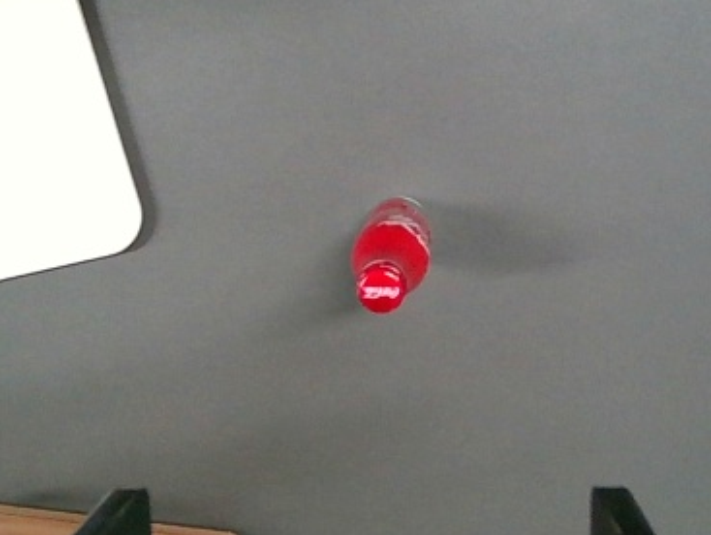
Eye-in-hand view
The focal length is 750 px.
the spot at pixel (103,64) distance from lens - 58.7 cm
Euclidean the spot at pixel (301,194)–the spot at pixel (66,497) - 34.5 cm
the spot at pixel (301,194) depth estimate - 60.0 cm
